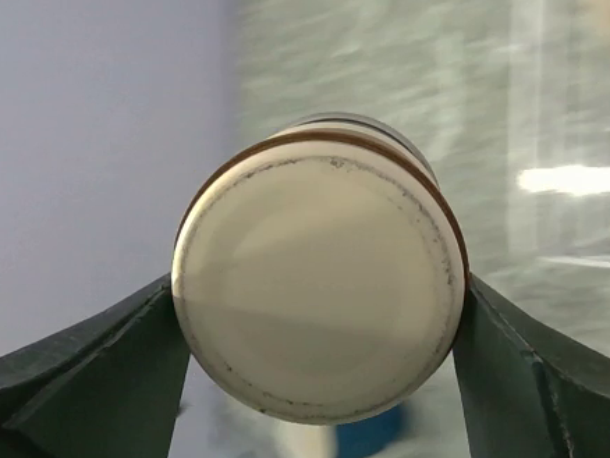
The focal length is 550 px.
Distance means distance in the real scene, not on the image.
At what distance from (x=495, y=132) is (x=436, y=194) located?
0.401 meters

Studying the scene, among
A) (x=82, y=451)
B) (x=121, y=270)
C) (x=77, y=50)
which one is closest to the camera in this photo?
(x=82, y=451)

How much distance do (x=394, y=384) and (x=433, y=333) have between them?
0.59 inches

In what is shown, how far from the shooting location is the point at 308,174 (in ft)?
0.364

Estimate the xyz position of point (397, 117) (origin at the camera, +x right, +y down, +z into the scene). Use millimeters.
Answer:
(101, -121, 585)

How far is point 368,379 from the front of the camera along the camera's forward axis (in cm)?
12.1

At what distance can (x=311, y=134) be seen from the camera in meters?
0.114

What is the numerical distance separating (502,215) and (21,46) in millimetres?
670

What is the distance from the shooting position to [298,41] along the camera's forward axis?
2.456 feet

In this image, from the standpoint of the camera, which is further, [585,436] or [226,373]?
[226,373]

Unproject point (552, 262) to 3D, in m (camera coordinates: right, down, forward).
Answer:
(0.202, 0.027, 0.434)

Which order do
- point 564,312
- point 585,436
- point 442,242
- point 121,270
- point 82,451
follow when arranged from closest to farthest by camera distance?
1. point 585,436
2. point 82,451
3. point 442,242
4. point 564,312
5. point 121,270

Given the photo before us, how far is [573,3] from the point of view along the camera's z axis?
1.358ft

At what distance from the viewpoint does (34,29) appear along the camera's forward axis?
0.762 m

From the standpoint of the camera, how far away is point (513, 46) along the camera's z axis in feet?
1.512

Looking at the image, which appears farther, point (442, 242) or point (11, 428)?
point (442, 242)

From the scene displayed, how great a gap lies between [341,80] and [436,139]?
183 millimetres

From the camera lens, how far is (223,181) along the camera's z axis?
0.115 meters

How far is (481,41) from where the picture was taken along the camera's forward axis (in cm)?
49.0

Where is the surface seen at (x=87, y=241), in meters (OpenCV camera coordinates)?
(-0.318, 0.018, 0.819)

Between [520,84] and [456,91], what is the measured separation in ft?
0.236

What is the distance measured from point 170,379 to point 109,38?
799 millimetres

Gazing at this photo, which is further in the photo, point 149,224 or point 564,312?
point 149,224
